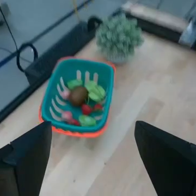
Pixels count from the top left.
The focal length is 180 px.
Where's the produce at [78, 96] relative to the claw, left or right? The produce at [78, 96]? left.
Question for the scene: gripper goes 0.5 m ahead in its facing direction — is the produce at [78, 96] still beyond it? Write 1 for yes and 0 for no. 0
